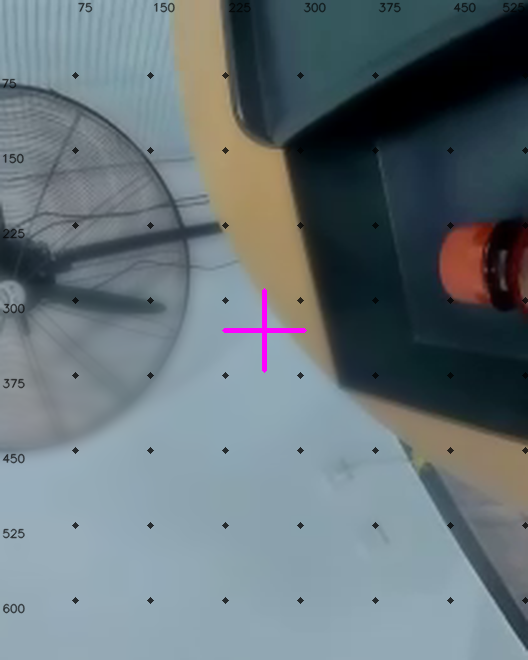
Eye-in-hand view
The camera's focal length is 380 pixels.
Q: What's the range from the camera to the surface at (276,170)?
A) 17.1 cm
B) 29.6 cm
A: B) 29.6 cm
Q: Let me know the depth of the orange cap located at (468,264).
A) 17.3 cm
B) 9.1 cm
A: B) 9.1 cm
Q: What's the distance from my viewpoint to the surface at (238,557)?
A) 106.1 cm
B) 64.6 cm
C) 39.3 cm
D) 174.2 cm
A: A) 106.1 cm
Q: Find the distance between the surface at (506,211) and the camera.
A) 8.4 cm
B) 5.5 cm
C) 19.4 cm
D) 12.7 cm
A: D) 12.7 cm
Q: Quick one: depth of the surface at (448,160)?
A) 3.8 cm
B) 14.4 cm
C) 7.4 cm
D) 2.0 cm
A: B) 14.4 cm
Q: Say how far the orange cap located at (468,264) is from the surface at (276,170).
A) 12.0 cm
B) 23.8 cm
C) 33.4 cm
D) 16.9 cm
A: B) 23.8 cm
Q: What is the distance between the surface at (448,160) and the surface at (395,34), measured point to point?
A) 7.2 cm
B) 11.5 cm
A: A) 7.2 cm
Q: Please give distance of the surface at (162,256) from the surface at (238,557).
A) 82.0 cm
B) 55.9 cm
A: A) 82.0 cm
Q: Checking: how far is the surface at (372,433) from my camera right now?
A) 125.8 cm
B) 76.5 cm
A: A) 125.8 cm
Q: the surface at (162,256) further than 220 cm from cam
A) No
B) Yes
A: A) No
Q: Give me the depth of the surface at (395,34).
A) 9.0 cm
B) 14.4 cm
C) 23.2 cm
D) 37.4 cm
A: A) 9.0 cm
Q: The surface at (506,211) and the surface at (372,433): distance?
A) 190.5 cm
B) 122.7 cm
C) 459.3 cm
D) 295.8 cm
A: B) 122.7 cm
